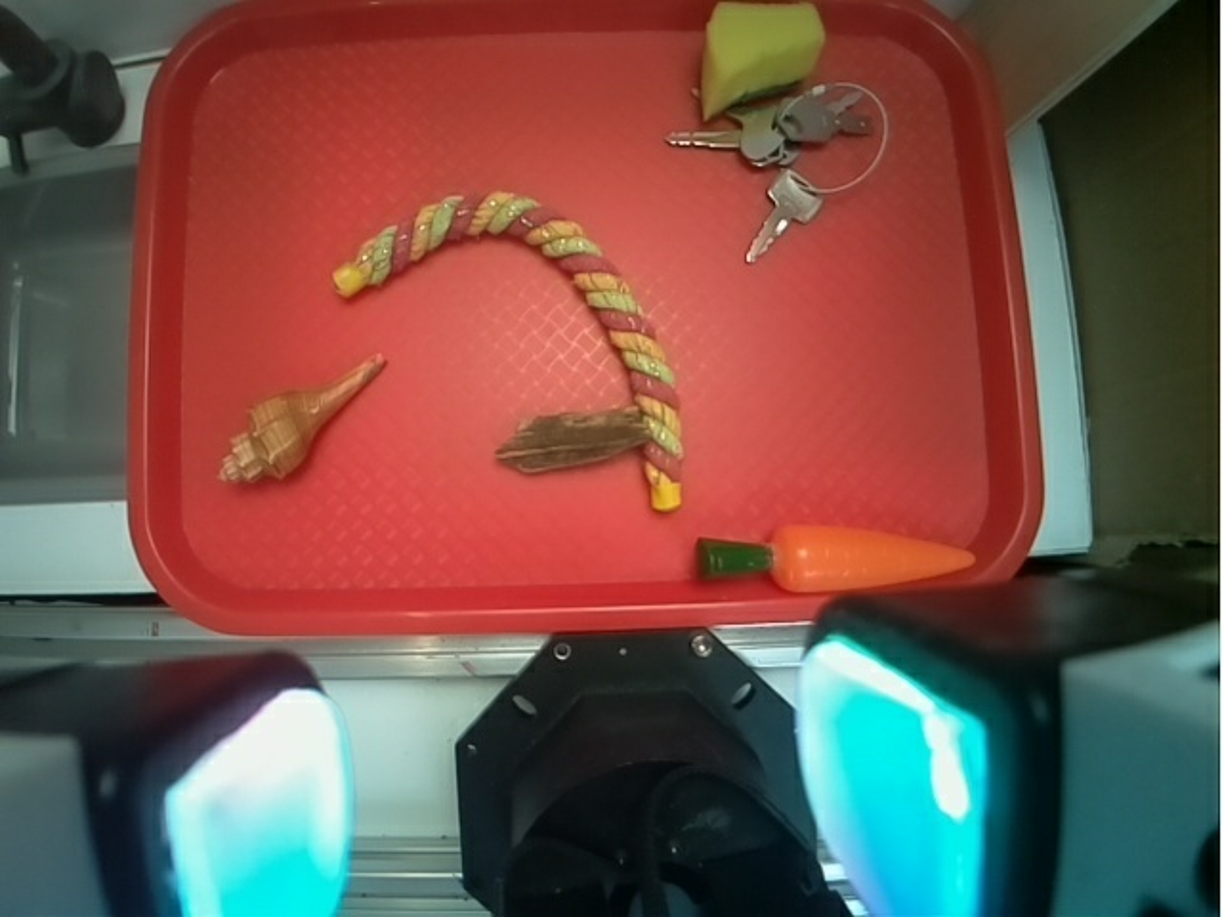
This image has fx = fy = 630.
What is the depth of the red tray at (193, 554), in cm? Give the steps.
True size ~ 41.1 cm
Edges: (132, 318), (1026, 318)
Apparent size = 1026 - 132 = 894 px
Distance = focal length * true size / apparent size = 630 * 41.1 / 894 = 29.0 cm
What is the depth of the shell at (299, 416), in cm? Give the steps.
True size ~ 2.3 cm
Edges: (274, 395), (318, 432)
Apparent size = sqrt((318 - 274)**2 + (432 - 395)**2) = 57 px
Distance = focal length * true size / apparent size = 630 * 2.3 / 57 = 25.4 cm
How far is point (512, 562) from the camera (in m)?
0.280
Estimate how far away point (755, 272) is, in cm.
29.3
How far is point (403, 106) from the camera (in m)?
0.294
